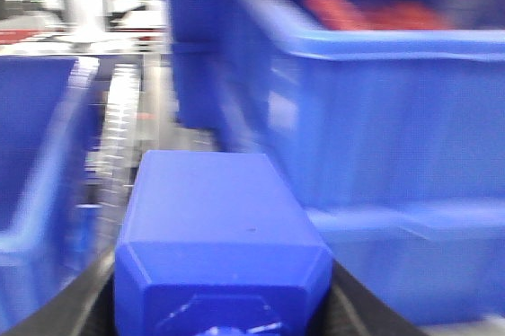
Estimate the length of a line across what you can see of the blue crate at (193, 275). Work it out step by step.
Physical span ~ 4.3 cm
Endpoints: (115, 273), (329, 279)
Span in pixels = sqrt((329 - 115)**2 + (279 - 273)**2) = 214 px
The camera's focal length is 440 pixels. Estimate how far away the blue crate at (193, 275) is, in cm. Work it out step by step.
Distance from the camera = focal length * physical span / span in pixels = 440 * 4.3 / 214 = 8.8 cm
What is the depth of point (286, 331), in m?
0.086
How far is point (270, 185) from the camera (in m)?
0.123
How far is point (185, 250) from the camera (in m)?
0.089
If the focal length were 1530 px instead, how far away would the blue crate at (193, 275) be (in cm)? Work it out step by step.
Distance from the camera = focal length * physical span / span in pixels = 1530 * 4.3 / 214 = 30.7 cm
